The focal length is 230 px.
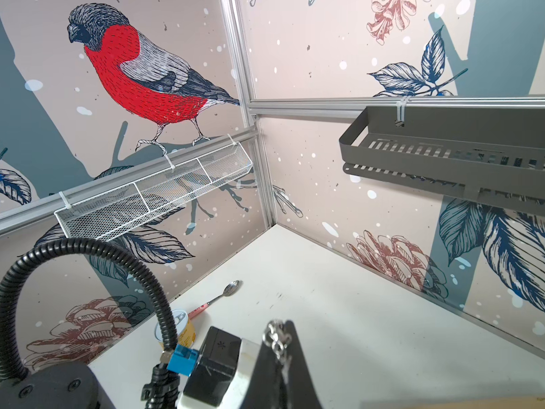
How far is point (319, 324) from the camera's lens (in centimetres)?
54.0

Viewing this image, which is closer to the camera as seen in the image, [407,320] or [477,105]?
[477,105]

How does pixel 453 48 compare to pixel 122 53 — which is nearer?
pixel 453 48

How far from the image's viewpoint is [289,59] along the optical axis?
0.585 meters

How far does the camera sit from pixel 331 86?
538mm

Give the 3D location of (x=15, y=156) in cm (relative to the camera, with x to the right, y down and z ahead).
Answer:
(-48.1, -8.3, 44.6)

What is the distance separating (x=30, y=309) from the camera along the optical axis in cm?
51.7

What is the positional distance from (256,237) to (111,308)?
0.494 meters

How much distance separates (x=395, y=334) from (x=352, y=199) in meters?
0.316

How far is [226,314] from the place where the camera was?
605 millimetres

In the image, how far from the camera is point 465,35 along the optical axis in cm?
35.0

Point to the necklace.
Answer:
[275,342]

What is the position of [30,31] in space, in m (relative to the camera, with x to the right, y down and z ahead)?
(-0.429, -0.286, 0.421)

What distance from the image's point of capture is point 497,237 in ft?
1.402

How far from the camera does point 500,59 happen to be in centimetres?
33.3

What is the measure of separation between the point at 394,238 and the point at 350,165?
27.9cm

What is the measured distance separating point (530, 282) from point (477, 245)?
9.8cm

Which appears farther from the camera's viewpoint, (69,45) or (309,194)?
(309,194)
